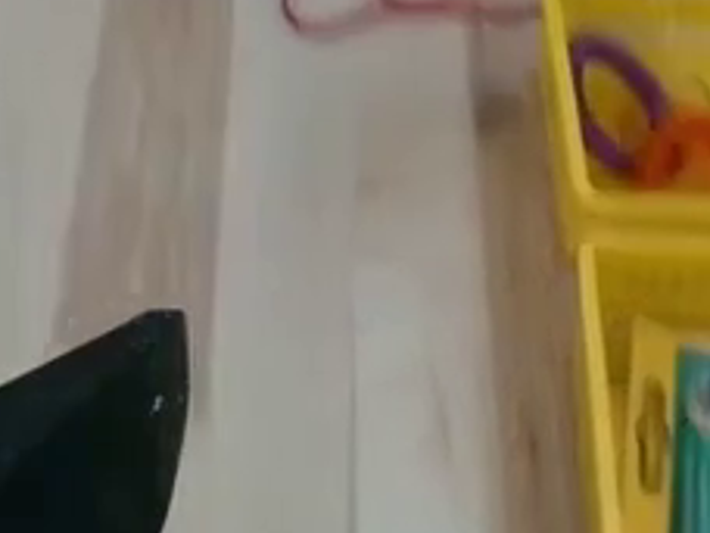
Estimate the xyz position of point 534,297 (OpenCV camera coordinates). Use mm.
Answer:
(59, 10, 330)

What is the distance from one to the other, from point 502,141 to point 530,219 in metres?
0.032

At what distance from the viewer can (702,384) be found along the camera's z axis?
29.4cm

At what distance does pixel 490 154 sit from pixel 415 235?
0.143 feet

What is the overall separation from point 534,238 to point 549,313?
0.028 metres

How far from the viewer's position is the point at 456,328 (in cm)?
32.3

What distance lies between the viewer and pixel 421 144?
0.353 meters

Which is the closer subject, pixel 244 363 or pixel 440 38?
pixel 244 363

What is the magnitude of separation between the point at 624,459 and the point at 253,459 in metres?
0.105

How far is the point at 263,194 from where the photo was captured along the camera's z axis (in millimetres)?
337

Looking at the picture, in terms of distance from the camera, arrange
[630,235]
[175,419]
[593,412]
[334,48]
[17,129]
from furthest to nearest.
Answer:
[334,48] > [17,129] > [630,235] > [593,412] > [175,419]

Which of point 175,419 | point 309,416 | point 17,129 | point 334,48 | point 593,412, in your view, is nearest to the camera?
point 175,419

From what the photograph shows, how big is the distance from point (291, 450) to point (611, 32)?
0.190m

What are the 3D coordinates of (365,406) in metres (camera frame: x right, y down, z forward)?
(0.004, 0.042, 0.309)

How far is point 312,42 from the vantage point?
36.7 centimetres

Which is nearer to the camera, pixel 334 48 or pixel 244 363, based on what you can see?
pixel 244 363

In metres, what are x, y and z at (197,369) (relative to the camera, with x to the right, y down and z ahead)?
(-0.046, 0.030, 0.309)

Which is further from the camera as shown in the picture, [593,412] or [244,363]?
[244,363]

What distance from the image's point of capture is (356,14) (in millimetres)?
375

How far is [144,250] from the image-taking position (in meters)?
0.324

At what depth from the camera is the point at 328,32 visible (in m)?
0.371

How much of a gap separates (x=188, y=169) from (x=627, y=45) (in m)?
0.167

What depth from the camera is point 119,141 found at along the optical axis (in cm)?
34.1
